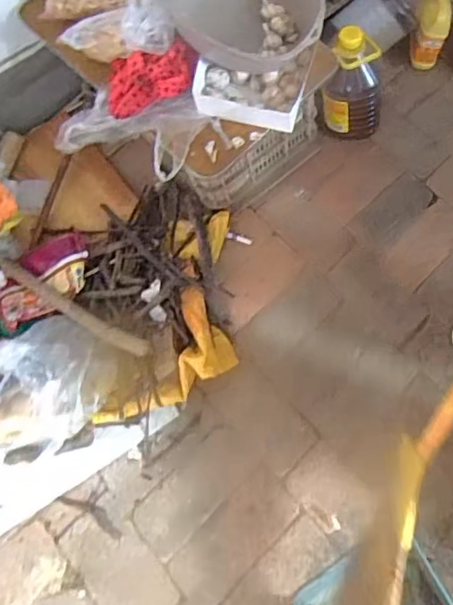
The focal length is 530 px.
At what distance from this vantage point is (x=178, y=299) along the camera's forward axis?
3.865 ft

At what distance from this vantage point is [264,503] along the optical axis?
110.8 centimetres

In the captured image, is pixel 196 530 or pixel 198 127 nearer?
pixel 198 127

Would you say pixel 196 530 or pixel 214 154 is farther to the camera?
pixel 196 530

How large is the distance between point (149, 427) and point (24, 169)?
2.197ft

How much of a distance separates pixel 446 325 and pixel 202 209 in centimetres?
61.4

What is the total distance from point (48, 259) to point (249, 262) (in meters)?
0.431

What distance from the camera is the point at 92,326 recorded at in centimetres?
121.0

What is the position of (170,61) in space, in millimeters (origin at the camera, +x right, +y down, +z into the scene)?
(-108, -488, 1047)

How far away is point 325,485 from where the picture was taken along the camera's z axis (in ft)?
3.582

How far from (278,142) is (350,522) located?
80.4cm

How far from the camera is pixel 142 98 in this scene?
1.007m

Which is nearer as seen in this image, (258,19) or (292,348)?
(258,19)

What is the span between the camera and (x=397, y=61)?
1.280 metres

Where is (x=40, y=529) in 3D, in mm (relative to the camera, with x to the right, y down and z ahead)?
(-309, 386, 1172)

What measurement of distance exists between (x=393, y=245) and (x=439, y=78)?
1.629 ft

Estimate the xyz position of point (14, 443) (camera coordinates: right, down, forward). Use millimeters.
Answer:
(-357, 231, 1146)

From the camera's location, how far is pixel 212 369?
1.109 meters

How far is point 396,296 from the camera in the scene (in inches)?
46.05

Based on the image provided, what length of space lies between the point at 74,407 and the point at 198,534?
328mm

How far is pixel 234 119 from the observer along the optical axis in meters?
1.010
